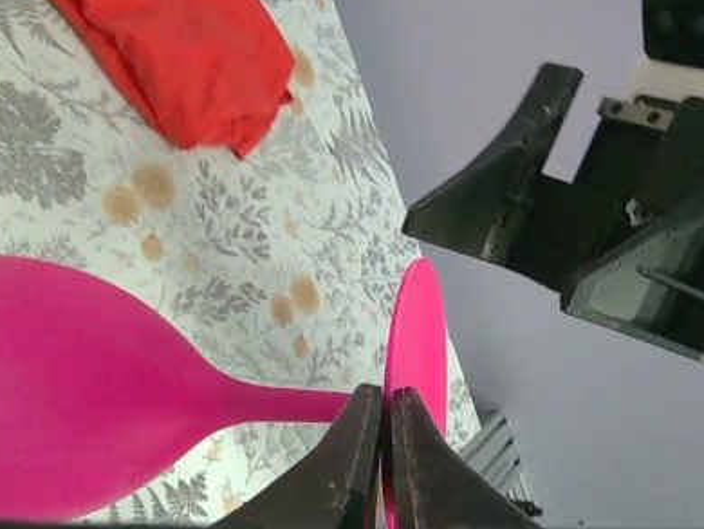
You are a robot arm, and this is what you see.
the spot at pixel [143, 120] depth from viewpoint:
23.2 inches
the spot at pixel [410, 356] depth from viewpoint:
6.3 inches
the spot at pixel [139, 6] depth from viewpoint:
22.5 inches
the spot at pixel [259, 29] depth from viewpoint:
26.8 inches
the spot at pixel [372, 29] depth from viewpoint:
36.7 inches
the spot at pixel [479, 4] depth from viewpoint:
33.7 inches
